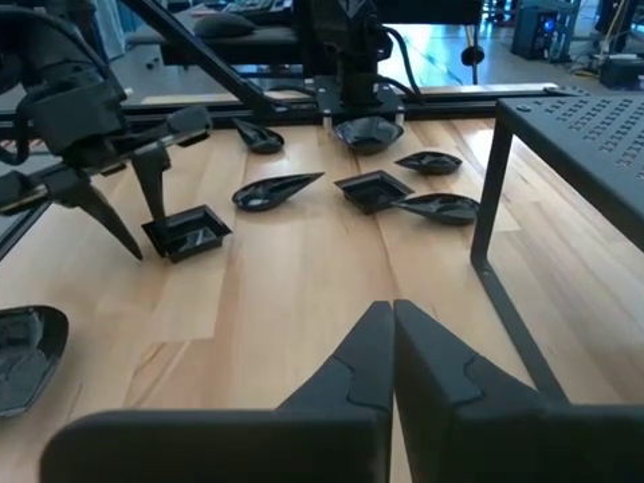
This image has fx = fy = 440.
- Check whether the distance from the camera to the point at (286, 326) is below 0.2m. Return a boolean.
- false
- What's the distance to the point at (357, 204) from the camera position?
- about 43.6cm
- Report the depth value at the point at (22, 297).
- about 35.2cm
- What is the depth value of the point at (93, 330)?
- about 31.7cm
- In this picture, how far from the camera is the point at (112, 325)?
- about 32.1cm
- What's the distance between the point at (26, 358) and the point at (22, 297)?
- about 9.8cm
